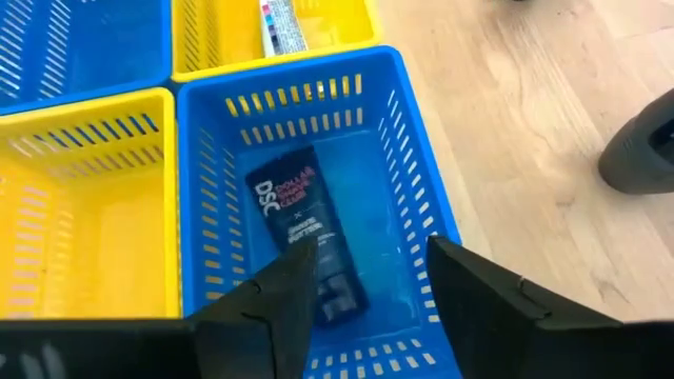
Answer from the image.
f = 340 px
> Panning which way, left or right, would be sensible if you want the yellow basket seen at (x=90, y=246) centred in the shot?
left
> If this photo were flipped horizontally, would the dark bottle seen at (x=637, y=156) appear on the right or left side of the gripper?
left
